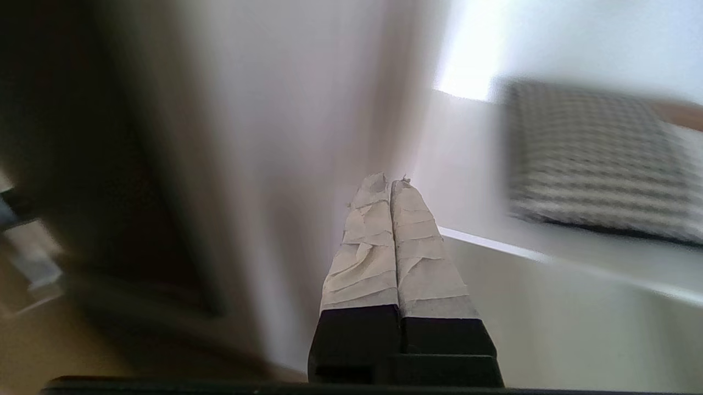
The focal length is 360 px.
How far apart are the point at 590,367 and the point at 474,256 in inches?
15.56

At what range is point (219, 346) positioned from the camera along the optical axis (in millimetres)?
882

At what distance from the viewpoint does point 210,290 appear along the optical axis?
0.69 m

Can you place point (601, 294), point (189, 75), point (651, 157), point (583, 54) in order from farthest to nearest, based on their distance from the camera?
point (601, 294) > point (583, 54) > point (651, 157) > point (189, 75)

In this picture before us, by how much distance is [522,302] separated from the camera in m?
1.00

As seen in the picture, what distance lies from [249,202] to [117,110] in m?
0.19

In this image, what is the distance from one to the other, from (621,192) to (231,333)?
31.08 inches

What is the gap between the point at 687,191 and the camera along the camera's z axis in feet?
1.66

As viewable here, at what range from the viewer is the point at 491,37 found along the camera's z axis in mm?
781

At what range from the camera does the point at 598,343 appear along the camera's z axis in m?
0.93

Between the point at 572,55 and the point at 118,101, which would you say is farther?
the point at 572,55

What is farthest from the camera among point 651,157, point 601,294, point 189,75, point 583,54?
point 601,294

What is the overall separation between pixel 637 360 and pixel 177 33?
119.2 centimetres

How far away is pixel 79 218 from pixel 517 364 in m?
1.01

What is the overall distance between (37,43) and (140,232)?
322mm

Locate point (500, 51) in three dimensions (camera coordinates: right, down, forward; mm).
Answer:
(327, -337, 793)

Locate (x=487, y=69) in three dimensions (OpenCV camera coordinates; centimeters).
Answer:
(31.1, -30.9, 83.0)

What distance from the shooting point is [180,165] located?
0.47 meters

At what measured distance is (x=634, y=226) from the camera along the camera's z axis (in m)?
0.52

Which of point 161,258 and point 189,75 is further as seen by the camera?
point 161,258

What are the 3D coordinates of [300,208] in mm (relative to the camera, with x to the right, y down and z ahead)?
(-70, 8, 460)

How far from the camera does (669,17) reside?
2.149 feet

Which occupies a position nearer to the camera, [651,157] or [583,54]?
[651,157]
